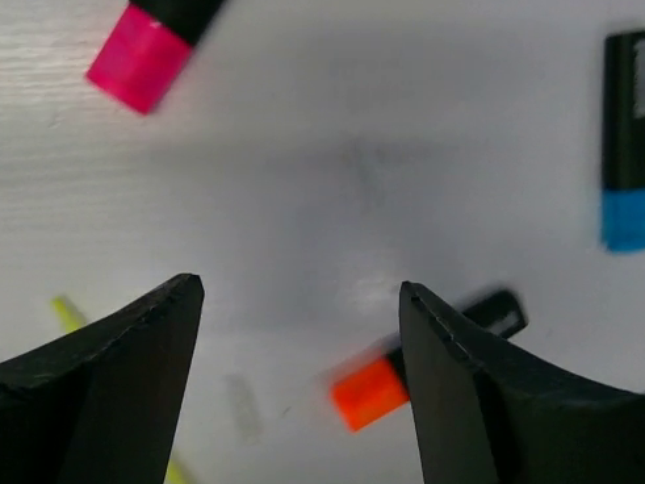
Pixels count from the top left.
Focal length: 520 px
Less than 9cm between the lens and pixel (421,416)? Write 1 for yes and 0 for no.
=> 0
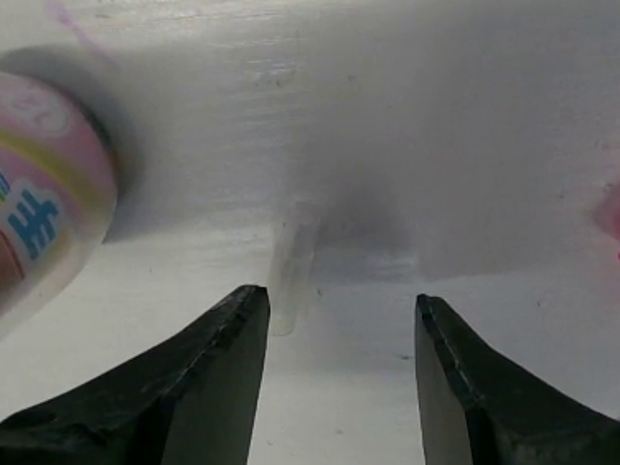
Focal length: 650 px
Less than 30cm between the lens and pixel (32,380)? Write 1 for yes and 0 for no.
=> 1
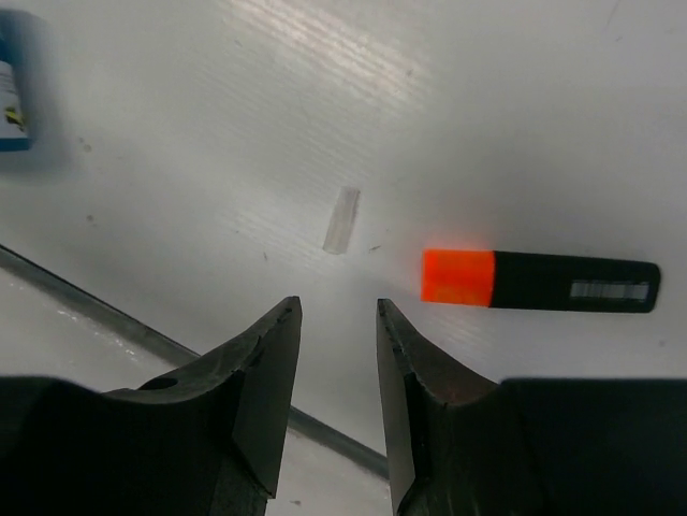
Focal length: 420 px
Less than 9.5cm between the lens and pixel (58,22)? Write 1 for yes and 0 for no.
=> 0
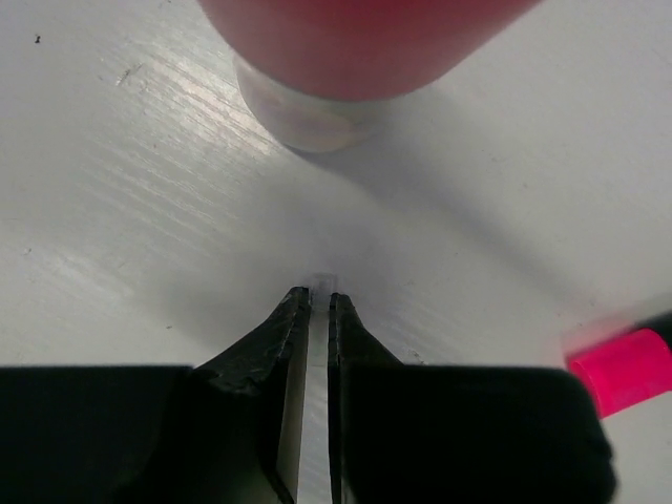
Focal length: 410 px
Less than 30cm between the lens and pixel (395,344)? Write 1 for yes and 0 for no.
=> 1
